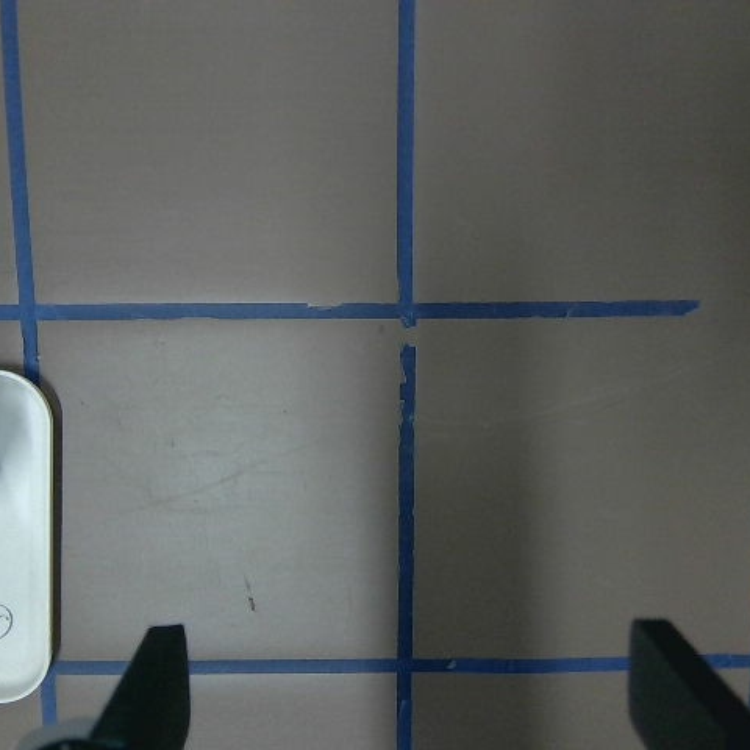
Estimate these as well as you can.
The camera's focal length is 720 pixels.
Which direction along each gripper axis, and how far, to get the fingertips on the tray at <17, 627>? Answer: left by 0.235 m / down by 0.144 m / forward by 0.306 m
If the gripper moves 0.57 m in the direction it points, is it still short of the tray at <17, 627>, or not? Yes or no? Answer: no
